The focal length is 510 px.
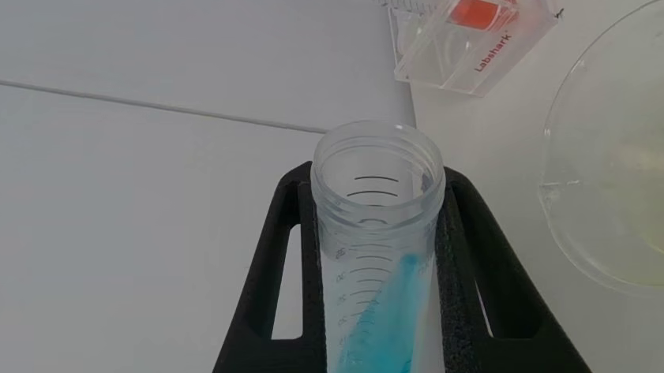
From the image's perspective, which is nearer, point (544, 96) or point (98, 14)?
point (544, 96)

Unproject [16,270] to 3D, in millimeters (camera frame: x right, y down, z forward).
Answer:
(-201, 53, 321)

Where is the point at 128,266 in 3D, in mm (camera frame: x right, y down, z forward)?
(-138, 54, 344)

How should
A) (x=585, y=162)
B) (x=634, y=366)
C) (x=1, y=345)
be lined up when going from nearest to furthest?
(x=585, y=162) < (x=634, y=366) < (x=1, y=345)

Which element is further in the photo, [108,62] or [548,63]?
[108,62]

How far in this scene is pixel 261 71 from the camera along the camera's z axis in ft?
1.498

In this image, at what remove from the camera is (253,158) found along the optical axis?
41.6 cm

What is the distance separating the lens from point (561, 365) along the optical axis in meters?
0.072

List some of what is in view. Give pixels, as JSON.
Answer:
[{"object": "tube", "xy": [377, 275]}]

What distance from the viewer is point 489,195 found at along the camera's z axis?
0.380 meters

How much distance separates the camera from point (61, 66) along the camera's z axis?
390mm

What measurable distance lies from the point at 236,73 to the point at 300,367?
1.312ft

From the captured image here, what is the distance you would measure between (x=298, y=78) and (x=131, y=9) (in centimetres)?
15.2

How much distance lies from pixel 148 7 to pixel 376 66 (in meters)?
0.217

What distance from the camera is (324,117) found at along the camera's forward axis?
1.511 ft

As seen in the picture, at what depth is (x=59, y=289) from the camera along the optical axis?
32.3cm

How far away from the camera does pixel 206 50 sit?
1.460 feet

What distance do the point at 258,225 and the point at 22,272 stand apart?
6.26 inches
